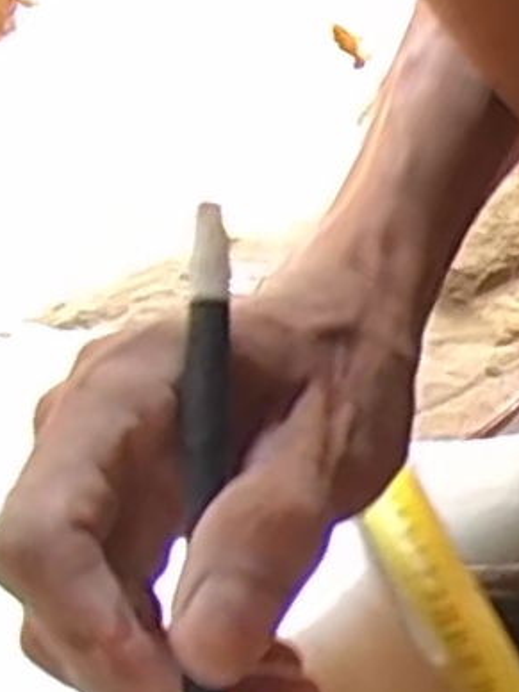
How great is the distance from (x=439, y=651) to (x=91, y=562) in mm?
150

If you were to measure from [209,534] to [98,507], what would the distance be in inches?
0.91

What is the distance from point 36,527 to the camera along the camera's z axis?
0.223 m

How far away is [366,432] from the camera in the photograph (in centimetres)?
26.9

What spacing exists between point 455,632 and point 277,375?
12.3 cm

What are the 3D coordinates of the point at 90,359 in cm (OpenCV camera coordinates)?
(-3.5, 0.3, 25.1)

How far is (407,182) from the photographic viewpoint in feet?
1.098

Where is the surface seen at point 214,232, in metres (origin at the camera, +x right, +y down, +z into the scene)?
(-0.009, -0.023, 0.259)

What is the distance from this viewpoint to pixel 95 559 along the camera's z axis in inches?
8.91

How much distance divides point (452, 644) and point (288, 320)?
121mm

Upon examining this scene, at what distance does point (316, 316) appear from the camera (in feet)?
0.942

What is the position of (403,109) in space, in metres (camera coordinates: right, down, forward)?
(0.040, -0.066, 0.357)

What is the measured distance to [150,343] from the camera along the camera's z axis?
0.840ft

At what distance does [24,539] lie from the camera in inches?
8.72

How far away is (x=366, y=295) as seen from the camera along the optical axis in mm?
305

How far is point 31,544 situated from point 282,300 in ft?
0.304

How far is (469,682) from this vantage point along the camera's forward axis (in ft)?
1.085

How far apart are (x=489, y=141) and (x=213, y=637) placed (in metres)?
0.185
